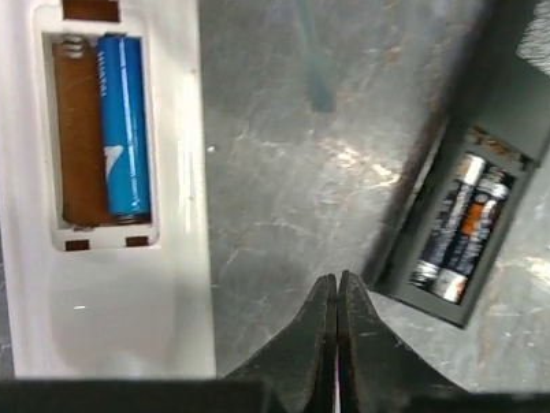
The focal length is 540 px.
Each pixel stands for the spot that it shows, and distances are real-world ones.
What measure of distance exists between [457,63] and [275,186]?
74 millimetres

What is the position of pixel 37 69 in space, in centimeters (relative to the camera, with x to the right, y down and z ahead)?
(-5.4, -3.1, 13.1)

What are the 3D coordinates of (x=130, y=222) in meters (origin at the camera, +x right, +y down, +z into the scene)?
(-0.036, 0.004, 0.142)

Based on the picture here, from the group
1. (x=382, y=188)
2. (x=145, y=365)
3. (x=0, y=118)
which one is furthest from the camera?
(x=382, y=188)

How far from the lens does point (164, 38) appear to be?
0.444ft

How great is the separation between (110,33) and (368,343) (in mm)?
93

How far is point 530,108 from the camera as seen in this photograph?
16.5 centimetres

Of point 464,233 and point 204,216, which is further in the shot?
point 464,233

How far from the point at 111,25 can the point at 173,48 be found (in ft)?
0.047

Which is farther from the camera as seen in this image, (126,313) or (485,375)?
(485,375)

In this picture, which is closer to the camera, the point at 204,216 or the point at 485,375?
the point at 204,216

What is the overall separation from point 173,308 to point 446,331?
0.095 metres

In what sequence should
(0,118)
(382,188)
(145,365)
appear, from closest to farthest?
(0,118), (145,365), (382,188)

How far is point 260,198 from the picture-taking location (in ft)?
0.537

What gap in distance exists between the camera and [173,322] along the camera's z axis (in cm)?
15.0

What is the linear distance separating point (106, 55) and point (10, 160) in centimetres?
3.3

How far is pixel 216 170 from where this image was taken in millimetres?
160

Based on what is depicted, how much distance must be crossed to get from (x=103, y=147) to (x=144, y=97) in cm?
1.6

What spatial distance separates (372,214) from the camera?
6.77 inches

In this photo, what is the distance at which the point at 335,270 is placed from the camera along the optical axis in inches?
6.73

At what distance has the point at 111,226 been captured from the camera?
14.1cm

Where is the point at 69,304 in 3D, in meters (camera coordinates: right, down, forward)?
(-0.053, 0.025, 0.146)

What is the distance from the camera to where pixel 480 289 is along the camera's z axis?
17.2 centimetres
